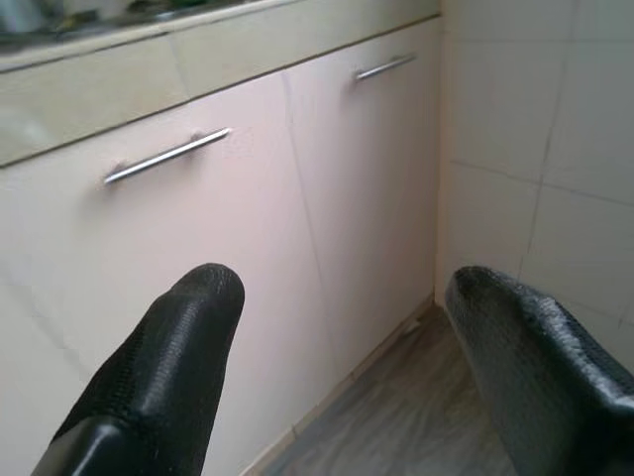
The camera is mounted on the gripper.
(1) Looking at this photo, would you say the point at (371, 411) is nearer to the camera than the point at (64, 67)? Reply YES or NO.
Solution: NO
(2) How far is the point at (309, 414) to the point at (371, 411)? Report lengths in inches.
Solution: Approximately 7.6 inches
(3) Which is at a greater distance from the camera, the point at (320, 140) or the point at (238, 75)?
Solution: The point at (320, 140)
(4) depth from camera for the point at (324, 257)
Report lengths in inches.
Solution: Approximately 27.2 inches
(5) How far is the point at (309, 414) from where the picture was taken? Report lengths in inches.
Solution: Approximately 32.0 inches
